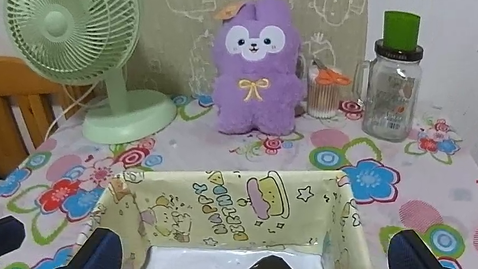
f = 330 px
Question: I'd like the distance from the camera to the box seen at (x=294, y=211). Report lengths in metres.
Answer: Roughly 0.276 metres.

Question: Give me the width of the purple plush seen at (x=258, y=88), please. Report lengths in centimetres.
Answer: Around 12.2 centimetres, I'd say.

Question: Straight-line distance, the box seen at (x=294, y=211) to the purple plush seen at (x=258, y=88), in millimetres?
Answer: Somewhere around 247 millimetres.

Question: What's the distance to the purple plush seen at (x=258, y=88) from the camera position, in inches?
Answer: The purple plush seen at (x=258, y=88) sits about 19.0 inches away.

